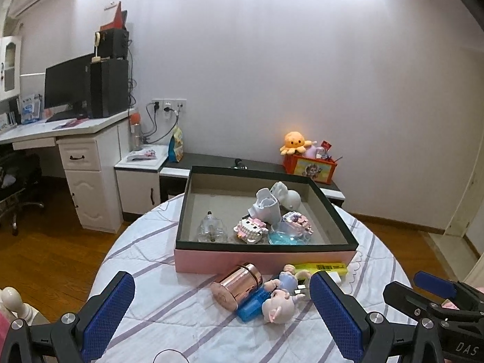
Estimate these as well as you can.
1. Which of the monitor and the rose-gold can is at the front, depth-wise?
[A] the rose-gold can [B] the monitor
A
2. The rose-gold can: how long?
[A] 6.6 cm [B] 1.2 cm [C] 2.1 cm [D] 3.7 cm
A
